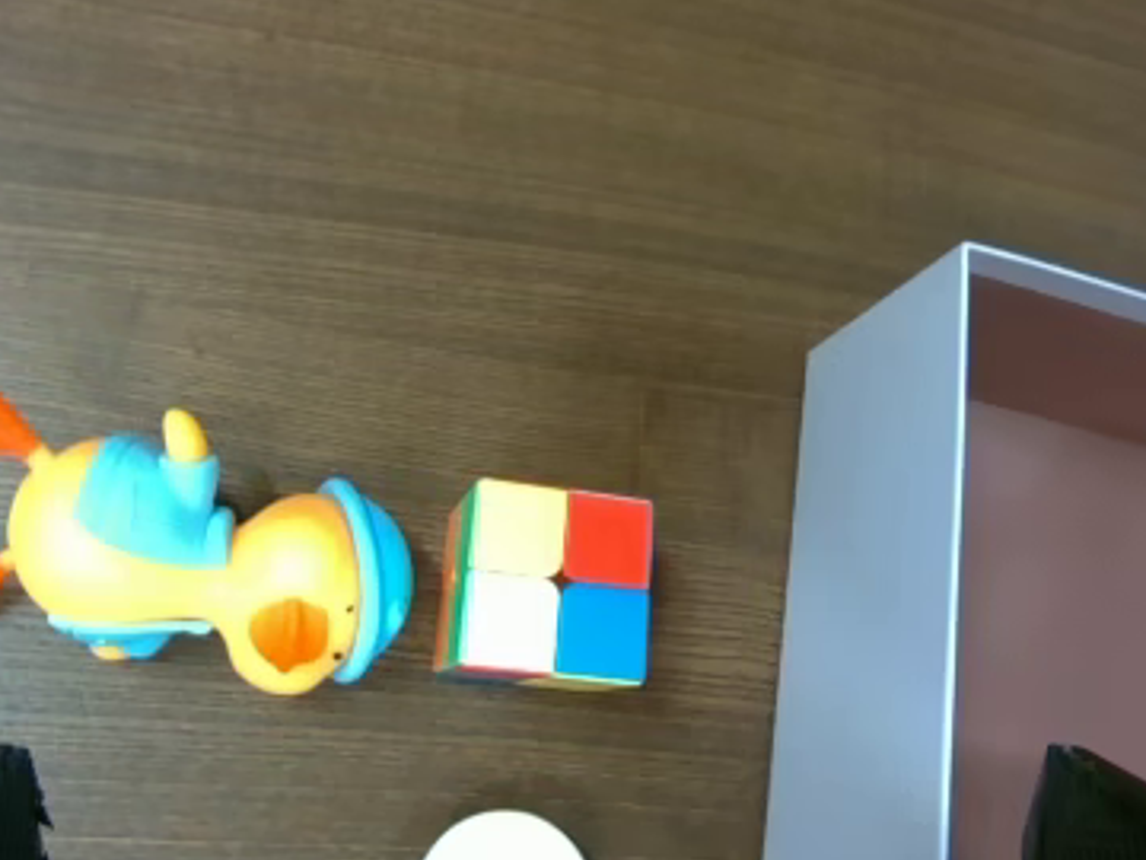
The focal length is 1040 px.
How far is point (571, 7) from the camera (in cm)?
38.6
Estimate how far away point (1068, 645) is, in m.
0.359
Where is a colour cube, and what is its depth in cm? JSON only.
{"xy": [549, 546], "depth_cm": 27.5}
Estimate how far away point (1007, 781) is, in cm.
34.0
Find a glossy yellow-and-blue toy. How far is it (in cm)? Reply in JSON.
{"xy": [138, 568], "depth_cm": 25.2}
